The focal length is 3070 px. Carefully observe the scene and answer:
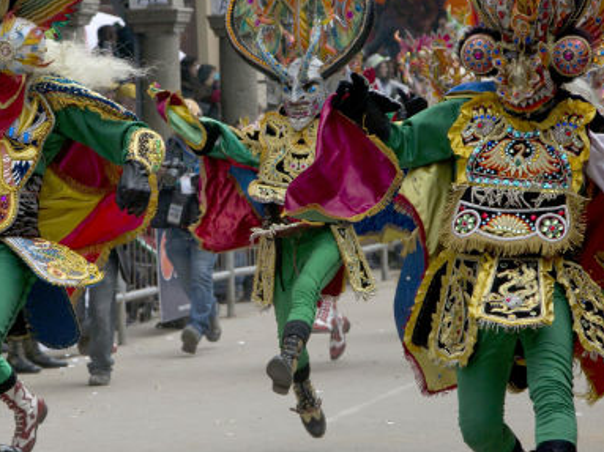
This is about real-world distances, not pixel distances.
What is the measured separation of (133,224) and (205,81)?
18608mm

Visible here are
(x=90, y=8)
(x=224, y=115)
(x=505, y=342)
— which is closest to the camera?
(x=505, y=342)

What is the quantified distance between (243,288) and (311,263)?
48.7 feet

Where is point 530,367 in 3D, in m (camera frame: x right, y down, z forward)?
(0.75, 0.46, 10.04)

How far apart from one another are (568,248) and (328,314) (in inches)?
401

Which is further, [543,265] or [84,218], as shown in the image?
[84,218]

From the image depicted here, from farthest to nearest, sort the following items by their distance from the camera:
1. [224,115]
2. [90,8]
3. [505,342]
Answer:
[224,115] > [90,8] > [505,342]

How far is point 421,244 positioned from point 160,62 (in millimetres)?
20686

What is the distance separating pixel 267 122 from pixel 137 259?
877cm

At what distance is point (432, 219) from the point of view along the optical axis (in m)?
10.9

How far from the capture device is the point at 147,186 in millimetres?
11040

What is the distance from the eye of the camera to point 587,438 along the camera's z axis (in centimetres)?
1516

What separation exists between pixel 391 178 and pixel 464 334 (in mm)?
678

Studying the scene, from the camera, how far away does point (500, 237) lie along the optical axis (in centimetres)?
1027

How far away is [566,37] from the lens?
1044 centimetres

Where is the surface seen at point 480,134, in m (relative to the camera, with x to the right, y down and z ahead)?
(0.61, -0.31, 10.50)

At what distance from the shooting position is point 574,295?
1023 cm

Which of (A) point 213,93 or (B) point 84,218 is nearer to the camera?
(B) point 84,218

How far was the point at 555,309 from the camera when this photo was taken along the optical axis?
10.1m

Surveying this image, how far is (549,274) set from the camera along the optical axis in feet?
33.8

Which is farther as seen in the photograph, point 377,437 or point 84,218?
point 377,437

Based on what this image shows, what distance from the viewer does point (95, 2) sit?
2840 centimetres

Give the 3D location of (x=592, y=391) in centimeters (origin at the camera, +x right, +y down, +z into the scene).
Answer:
(109, 62, 1152)
